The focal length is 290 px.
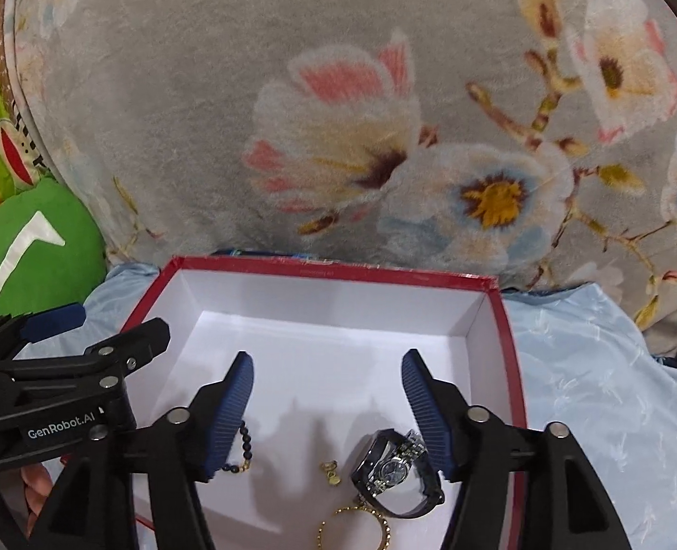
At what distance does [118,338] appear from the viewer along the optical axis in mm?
100

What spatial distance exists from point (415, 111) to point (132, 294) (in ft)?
1.497

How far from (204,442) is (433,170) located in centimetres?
27.5

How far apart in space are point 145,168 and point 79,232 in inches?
10.11

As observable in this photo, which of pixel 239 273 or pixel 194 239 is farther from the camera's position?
pixel 194 239

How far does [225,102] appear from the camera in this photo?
0.232 metres

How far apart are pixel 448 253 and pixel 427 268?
0.037m

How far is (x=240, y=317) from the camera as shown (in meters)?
0.333

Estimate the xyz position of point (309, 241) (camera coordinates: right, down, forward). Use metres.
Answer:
(-0.035, -0.041, 0.359)

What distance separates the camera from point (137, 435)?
2.50 inches

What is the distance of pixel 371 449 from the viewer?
18.6cm

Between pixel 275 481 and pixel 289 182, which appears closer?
pixel 275 481

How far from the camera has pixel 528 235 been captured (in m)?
0.284

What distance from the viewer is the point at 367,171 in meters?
0.273

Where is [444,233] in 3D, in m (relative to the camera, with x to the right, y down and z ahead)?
(0.117, -0.046, 0.310)

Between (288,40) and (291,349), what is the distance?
29.6 centimetres

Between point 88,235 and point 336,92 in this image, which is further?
point 88,235

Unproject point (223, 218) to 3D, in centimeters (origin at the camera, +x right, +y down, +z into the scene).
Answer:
(-14.7, -7.4, 35.6)

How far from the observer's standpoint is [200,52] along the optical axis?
192mm

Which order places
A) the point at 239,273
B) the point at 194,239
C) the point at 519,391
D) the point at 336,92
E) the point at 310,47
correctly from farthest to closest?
the point at 194,239 > the point at 239,273 > the point at 336,92 > the point at 310,47 > the point at 519,391

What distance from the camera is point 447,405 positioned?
0.081 metres

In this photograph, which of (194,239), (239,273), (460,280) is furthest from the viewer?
(194,239)

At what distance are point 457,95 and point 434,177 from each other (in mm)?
87
